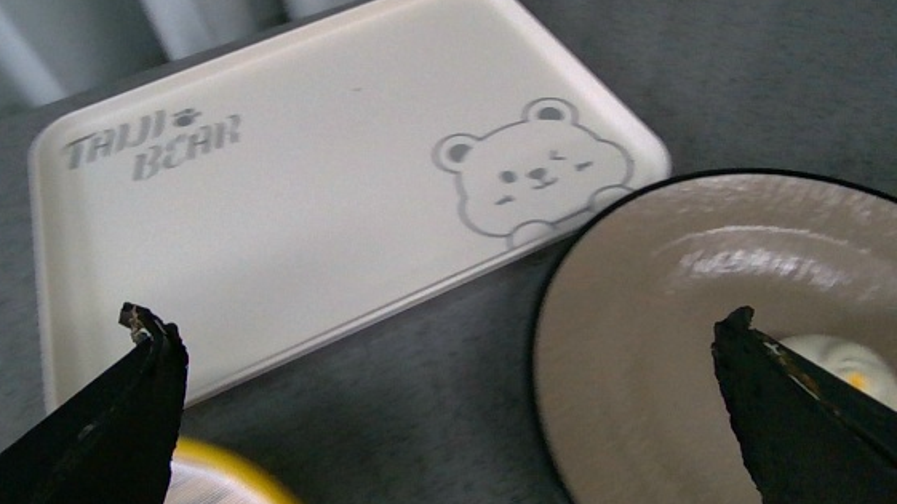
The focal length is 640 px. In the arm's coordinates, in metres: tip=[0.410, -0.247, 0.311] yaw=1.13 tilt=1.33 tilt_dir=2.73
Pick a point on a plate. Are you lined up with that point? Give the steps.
Plate: at (795, 247)
Going straight down, the gripper lands: below the picture
Error right in the picture: about 0.176 m
Error up in the picture: about 0.154 m
Picture right, in the arm's axes = (cos(yaw), sin(yaw)) = (cos(1.13), sin(1.13)) = (0.427, 0.904)
Picture up, in the arm's axes = (-sin(yaw), cos(yaw)) = (-0.904, 0.427)
Move = error right * picture right + error up * picture up = 0.176 * (0.427, 0.904) + 0.154 * (-0.904, 0.427) = (-0.064, 0.225) m
New position = tip + move = (0.410, -0.247) + (-0.064, 0.225) = (0.346, -0.022) m
Length of the move = sqrt((-0.064)^2 + 0.225^2) = 0.234 m
Lined up (within 0.02 m)? 0.234 >= 0.02, so no
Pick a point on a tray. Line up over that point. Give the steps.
Tray: at (277, 196)
Going straight down, the gripper lands: below the picture
Error right in the picture: about -0.104 m
Error up in the picture: about 0.258 m
Picture right, in the arm's axes = (cos(yaw), sin(yaw)) = (cos(1.13), sin(1.13)) = (0.427, 0.904)
Picture up, in the arm's axes = (-sin(yaw), cos(yaw)) = (-0.904, 0.427)
Move = error right * picture right + error up * picture up = -0.104 * (0.427, 0.904) + 0.258 * (-0.904, 0.427) = (-0.278, 0.016) m
New position = tip + move = (0.410, -0.247) + (-0.278, 0.016) = (0.132, -0.231) m
Length of the move = sqrt((-0.278)^2 + 0.016^2) = 0.278 m
Lined up before moving (within 0.02 m)? 0.278 >= 0.02, so no
